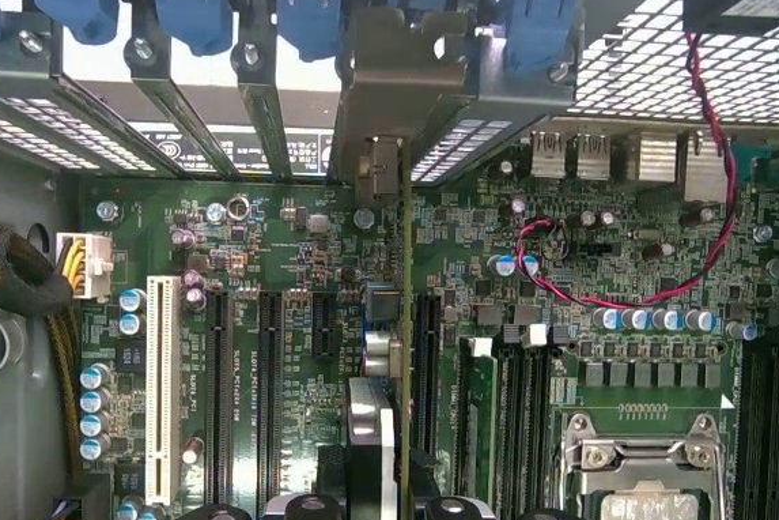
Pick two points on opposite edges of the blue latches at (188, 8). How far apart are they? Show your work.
Real size ≈ 1.3 cm
Edge pixels: (156, 11), (230, 6)
Size in pixels = √((230 - 156)² + (11 - 6)²) = 74 px
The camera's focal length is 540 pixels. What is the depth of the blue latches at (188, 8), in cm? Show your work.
Depth = focal length · real size / size in pixels = 540 · 1.3 / 74 = 9.5 cm
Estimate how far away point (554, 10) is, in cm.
9.2
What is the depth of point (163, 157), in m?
0.18
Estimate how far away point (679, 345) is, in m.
0.22
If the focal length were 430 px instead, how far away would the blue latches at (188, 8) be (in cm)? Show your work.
Depth = focal length · real size / size in pixels = 430 · 1.3 / 74 = 7.6 cm
